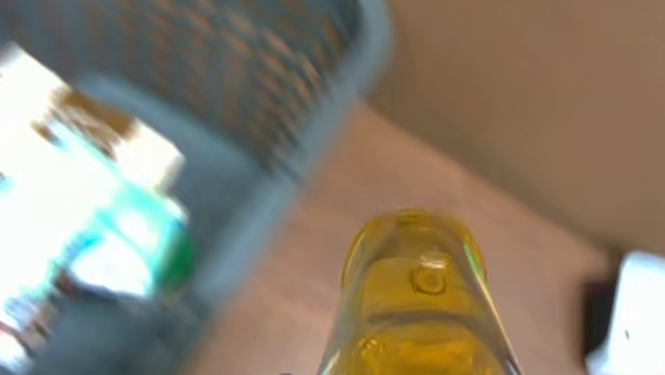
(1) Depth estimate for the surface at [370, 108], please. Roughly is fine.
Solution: 70 centimeters
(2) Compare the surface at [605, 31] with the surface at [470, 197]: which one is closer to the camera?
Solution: the surface at [605, 31]
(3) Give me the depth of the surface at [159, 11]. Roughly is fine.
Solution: 49 centimeters
